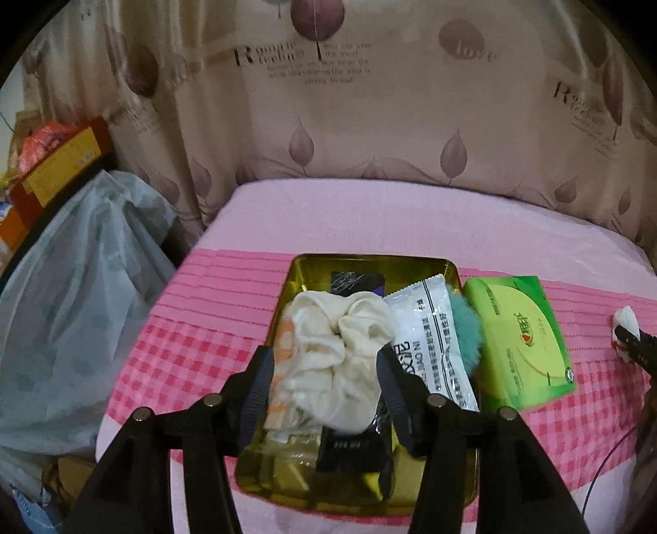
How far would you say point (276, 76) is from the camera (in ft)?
1.07

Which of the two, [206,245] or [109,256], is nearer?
[206,245]

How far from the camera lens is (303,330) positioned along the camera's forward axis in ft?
0.50

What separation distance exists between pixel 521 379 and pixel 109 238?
0.84m

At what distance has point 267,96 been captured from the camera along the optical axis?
14.34 inches

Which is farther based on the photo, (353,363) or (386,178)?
(386,178)

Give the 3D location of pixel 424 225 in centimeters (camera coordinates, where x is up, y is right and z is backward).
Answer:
(8.9, 15.4, -36.0)

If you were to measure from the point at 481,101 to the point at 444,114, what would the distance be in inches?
3.04

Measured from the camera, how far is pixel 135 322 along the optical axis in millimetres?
556

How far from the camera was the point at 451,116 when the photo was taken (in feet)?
1.06

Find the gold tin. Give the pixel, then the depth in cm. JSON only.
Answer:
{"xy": [369, 263], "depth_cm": 26.5}

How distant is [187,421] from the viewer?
0.207ft

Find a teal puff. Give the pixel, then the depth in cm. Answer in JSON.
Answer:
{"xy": [466, 328], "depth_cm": 17.1}

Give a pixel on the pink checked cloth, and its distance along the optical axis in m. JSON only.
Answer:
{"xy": [184, 357], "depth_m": 0.254}

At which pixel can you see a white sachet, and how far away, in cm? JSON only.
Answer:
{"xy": [431, 345], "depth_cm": 16.7}

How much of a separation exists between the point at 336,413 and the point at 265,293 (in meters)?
0.20

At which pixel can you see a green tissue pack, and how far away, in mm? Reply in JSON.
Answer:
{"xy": [517, 336], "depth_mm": 161}

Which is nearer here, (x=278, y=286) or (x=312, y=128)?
(x=278, y=286)

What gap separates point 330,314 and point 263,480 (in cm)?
16.1

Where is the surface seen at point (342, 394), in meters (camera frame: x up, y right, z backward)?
(-0.065, 0.010, -0.136)

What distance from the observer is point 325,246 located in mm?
350

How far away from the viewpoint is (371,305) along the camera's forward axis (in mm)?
169

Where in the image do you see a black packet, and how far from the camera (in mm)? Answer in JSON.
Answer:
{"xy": [352, 447], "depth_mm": 135}
